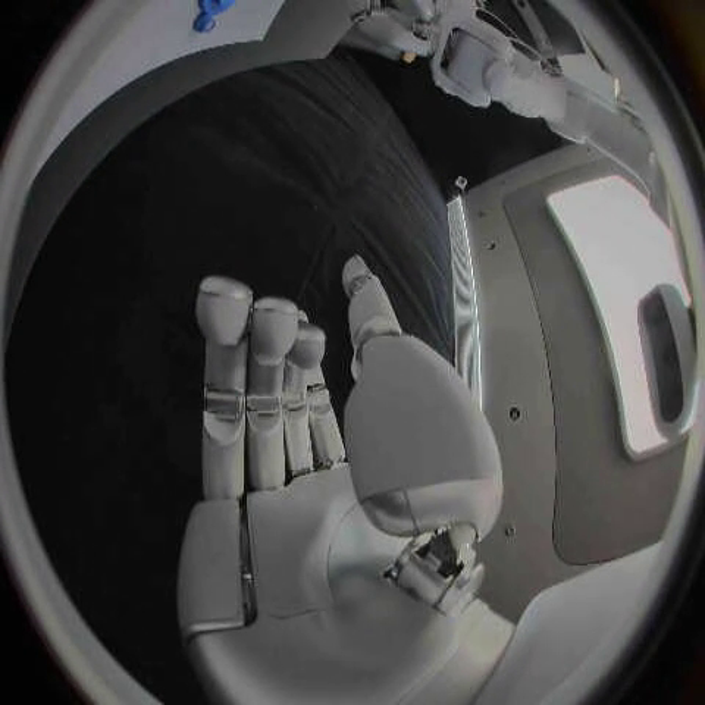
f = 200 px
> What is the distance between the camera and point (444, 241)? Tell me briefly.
Maybe 2.0 m.
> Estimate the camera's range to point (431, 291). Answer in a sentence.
It's about 1.5 m away.
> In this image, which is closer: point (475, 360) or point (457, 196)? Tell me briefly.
Going with point (475, 360).
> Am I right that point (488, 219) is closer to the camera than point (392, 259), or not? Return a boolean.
false
